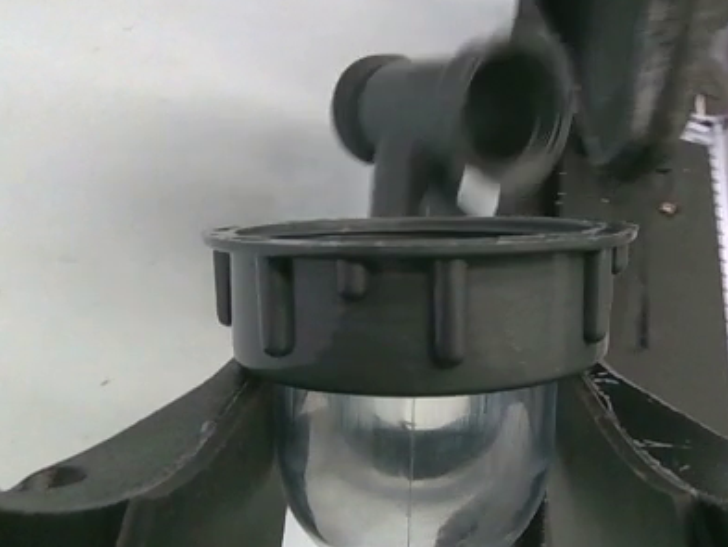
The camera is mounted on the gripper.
(1) Under 60 cm from the camera, the spot at pixel x=208, y=301?
Solution: yes
(2) From this vantage point, how far off is the spot at pixel x=189, y=356 in cm? Leave out the unit.
Solution: 37.0
(3) Which one is less deep in the scene, the spot at pixel x=388, y=425 or the spot at pixel x=60, y=38?
Solution: spot at pixel x=388, y=425
(4) Figure out whether the spot at pixel x=347, y=453 or the spot at pixel x=667, y=451 is nearer the camera.
Solution: spot at pixel x=667, y=451
